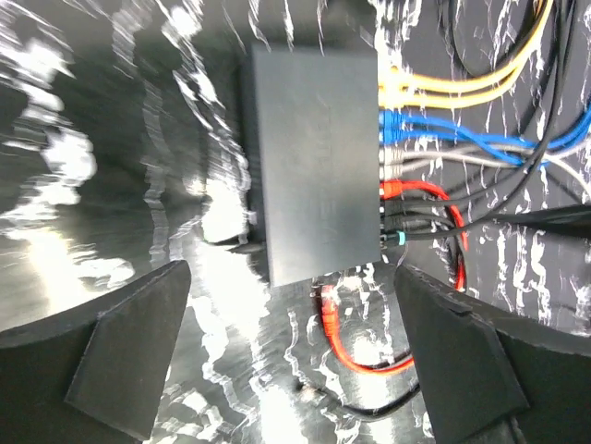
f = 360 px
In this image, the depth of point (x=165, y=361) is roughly five inches.
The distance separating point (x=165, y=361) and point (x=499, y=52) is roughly sixteen inches.
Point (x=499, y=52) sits fourteen inches from the camera.
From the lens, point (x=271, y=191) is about ten inches away.
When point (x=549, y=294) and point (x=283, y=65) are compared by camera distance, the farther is point (x=549, y=294).
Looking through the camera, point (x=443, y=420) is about four inches away.
